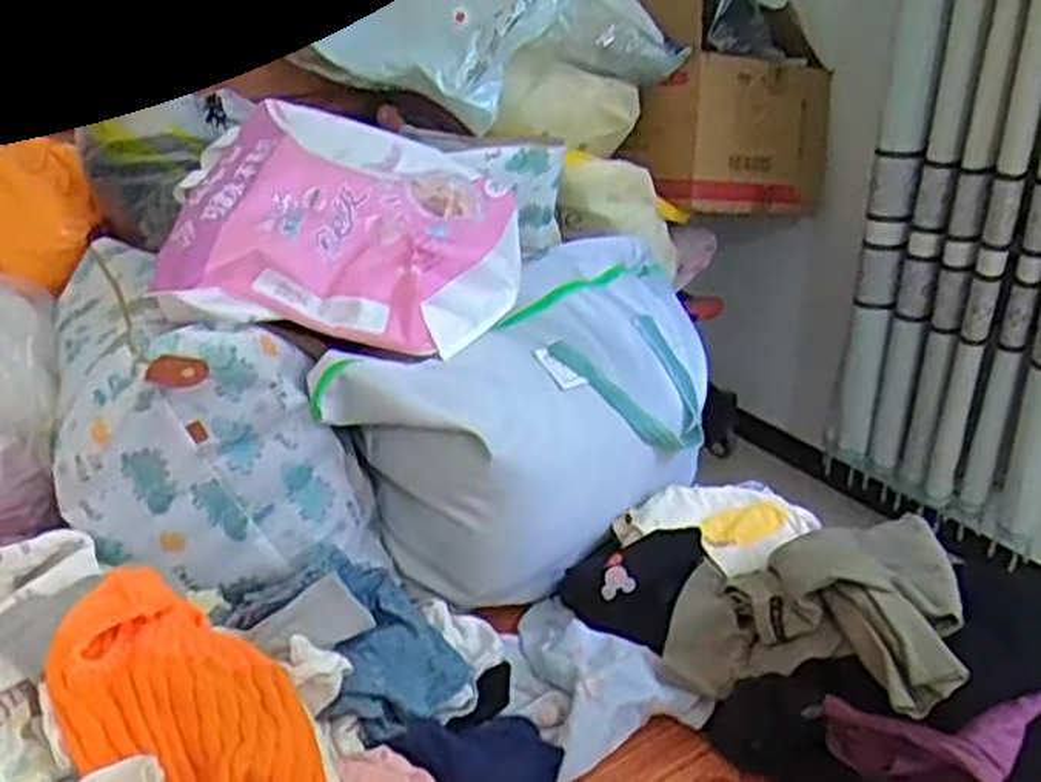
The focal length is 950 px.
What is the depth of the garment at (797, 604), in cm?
104.9
